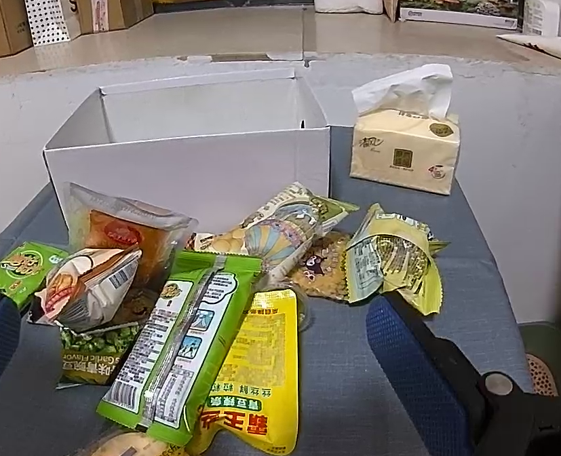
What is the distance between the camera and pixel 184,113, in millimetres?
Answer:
approximately 551 mm
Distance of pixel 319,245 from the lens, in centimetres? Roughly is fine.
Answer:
approximately 39 cm
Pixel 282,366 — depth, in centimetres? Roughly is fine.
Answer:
approximately 28 cm
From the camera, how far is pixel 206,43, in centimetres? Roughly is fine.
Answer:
approximately 65 cm
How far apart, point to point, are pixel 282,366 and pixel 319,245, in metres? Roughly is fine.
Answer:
approximately 0.14 m
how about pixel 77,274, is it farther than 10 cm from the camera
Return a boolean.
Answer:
true
